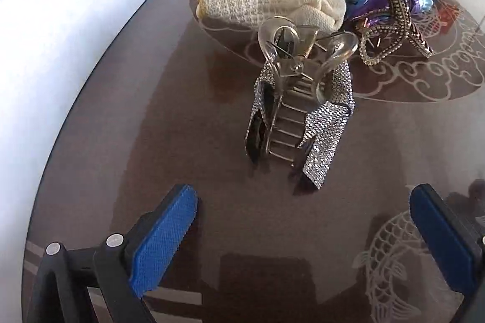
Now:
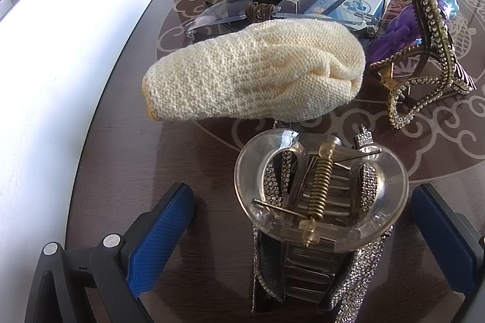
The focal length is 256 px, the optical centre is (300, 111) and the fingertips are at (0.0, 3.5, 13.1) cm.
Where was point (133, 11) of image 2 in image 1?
out of view
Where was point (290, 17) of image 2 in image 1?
out of view
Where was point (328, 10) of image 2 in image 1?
out of view
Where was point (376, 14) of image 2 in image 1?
out of view
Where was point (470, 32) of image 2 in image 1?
[441, 24]
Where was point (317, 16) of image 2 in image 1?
out of view
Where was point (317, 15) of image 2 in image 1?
out of view
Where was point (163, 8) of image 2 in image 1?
out of view
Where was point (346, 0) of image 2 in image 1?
out of view
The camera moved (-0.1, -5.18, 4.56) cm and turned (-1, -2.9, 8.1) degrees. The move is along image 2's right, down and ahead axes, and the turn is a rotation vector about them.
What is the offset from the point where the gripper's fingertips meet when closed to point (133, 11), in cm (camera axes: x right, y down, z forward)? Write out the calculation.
Same point in image 1: out of view, so can't triangulate
Depth by eye ~ 19.3 cm
Right of the camera ~ -16.0 cm
Down from the camera ~ -9.5 cm
Offset = (right, down, depth) - fingertips = (-16.0, -9.5, 19.3) - (0.0, 3.5, 13.1) = (-16.0, -13.0, 6.2) cm
Between the fingers? no
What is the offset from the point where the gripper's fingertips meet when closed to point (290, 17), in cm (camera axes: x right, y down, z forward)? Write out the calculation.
Same point in image 1: out of view, so can't triangulate
Depth by eye ~ 13.7 cm
Right of the camera ~ -0.6 cm
Down from the camera ~ -5.3 cm
Offset = (right, down, depth) - fingertips = (-0.6, -5.3, 13.7) - (0.0, 3.5, 13.1) = (-0.6, -8.8, 0.6) cm
Between the fingers? no
